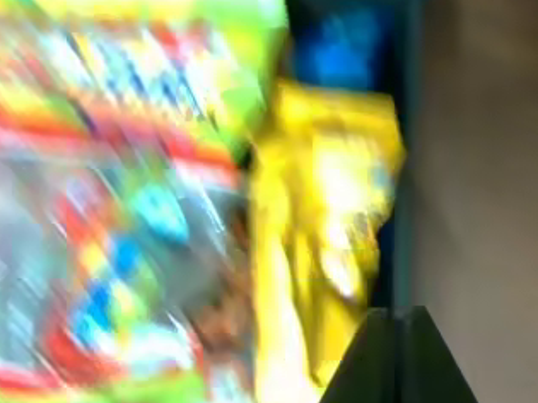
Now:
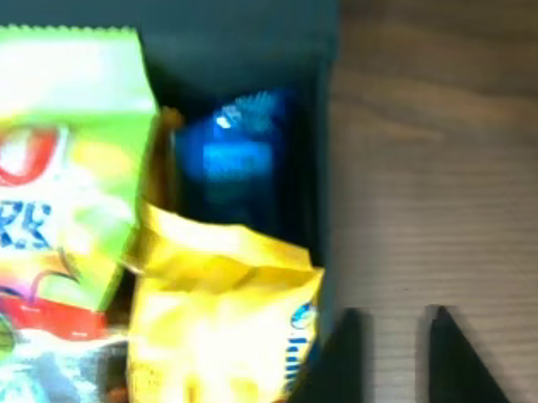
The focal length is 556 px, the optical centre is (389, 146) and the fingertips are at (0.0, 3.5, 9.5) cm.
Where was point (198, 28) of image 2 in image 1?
out of view
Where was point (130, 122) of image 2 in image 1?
[265, 18]
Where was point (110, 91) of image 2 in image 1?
out of view
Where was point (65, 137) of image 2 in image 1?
[217, 25]
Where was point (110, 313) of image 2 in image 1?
[239, 168]
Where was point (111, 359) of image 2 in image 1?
[238, 207]
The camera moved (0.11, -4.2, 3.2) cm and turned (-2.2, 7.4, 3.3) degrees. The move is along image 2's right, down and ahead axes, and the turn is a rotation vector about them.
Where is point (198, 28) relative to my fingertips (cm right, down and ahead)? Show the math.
In image 1: out of view, so can't triangulate
Estimated depth ≈ 14.8 cm
Right of the camera = (x - centre x) × depth / focal length = (198 - 389) × 14.8 / 556 = -5.1 cm
Down from the camera = (y - centre y) × depth / focal length = (28 - 146) × 14.8 / 556 = -3.1 cm
Offset = (right, down, depth) - fingertips = (-5.1, -3.1, 14.8) - (0.0, 3.5, 9.5) = (-5.1, -6.6, 5.3) cm
Between the fingers? no
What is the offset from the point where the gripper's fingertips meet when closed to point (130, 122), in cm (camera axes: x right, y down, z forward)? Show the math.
In image 1: (265, 18)
Lens distortion: small
Without the rotation = (265, 18) rotated by (2.2, -7.4, -3.3) degrees = (177, 0)
Shift in y = 0 - 122 = -122 px
Pixels from centre = 0 - 146 = -146 px
Depth = (focal length × move down - pixels from centre × move ahead) / shift = (556 × (-4.2) - (-146) × 3.2) / (-122) = (-2335.2 - (-467.2)) / (-122) = -1868 / (-122) = 15.3 cm
Right of the camera = (x - centre x) × depth / focal length = (130 - 389) × 15.3 / 556 = -7.1 cm
Down from the camera = (y - centre y) × depth / focal length = (122 - 146) × 15.3 / 556 = -0.7 cm
Offset = (right, down, depth) - fingertips = (-7.1, -0.7, 15.3) - (0.0, 3.5, 9.5) = (-7.1, -4.2, 5.8) cm
Between the fingers? no
